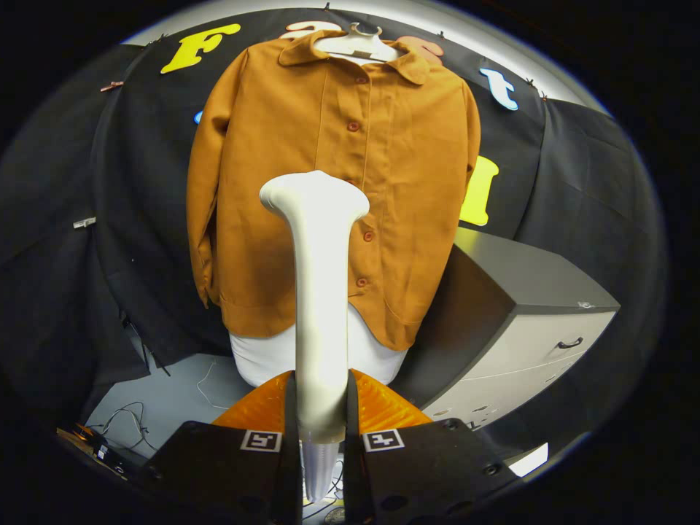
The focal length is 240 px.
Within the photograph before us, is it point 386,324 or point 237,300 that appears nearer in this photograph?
point 237,300

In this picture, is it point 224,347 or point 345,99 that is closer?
point 345,99

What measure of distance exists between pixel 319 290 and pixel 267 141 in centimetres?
26.9

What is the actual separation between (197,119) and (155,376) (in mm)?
1561

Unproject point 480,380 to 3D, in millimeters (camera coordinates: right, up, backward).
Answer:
(221, -215, -303)

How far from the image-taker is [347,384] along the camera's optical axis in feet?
0.376

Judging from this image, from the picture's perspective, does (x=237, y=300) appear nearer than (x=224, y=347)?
Yes

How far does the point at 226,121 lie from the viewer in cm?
25.3

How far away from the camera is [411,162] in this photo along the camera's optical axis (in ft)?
1.003

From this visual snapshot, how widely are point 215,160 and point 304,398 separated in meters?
0.341

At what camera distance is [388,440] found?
0.059m

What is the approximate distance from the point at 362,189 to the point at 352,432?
0.307 metres

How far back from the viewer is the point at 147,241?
2.073 feet

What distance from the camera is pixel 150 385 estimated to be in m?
0.850

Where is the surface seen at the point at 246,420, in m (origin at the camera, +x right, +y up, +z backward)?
(-0.042, -0.076, -0.072)

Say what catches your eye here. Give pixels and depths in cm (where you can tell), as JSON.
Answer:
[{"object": "white garment steamer", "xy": [319, 292], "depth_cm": 12.4}, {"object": "grey cabinet", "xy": [523, 321], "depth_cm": 22.3}, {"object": "white hanger", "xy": [356, 45]}, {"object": "orange-brown buttoned shirt", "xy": [397, 183], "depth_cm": 31.6}]

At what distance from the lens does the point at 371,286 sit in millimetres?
365

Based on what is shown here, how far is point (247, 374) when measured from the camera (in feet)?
1.288
